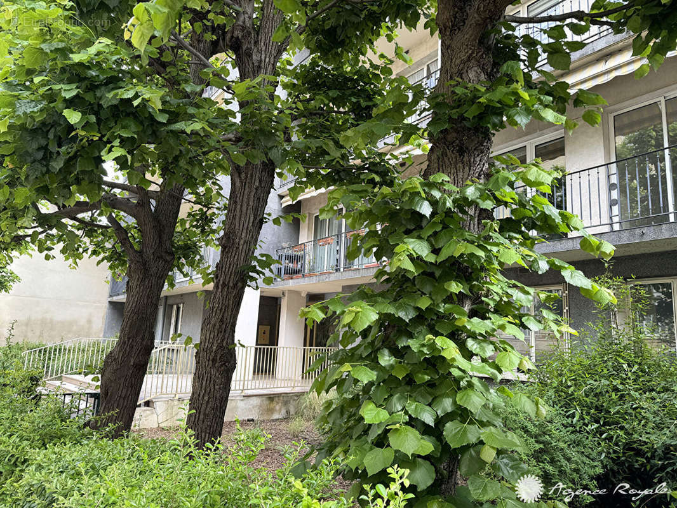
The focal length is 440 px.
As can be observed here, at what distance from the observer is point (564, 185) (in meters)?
8.37

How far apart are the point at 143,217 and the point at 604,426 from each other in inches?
214

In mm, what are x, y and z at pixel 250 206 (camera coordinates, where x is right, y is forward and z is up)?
(-850, 4219, 463)

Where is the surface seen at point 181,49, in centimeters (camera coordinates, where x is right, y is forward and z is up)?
(-206, 573, 269)

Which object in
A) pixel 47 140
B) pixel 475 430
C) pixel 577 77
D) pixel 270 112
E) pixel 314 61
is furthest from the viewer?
pixel 577 77

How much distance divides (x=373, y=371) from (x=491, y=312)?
72 centimetres

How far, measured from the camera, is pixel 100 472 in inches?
80.0

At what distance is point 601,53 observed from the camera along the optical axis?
23.8 ft

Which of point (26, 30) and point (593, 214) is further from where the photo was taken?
point (593, 214)

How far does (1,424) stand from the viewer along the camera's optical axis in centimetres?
335

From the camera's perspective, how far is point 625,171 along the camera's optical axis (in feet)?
25.2

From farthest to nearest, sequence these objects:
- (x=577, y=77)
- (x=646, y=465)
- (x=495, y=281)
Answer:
(x=577, y=77)
(x=646, y=465)
(x=495, y=281)

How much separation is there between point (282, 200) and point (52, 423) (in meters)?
12.9

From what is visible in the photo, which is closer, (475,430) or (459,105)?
(475,430)

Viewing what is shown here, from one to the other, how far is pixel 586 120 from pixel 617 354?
3089 millimetres

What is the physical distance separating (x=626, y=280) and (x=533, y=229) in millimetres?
6140

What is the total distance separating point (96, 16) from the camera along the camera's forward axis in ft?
8.32

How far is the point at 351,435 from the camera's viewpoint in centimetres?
214

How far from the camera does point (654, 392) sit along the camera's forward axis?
4.14 metres

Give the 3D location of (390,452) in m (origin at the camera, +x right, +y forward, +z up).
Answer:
(0.22, 1.79, -0.81)

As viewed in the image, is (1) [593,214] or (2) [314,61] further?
(1) [593,214]

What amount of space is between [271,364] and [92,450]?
9.87 metres

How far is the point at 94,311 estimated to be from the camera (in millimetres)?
23234
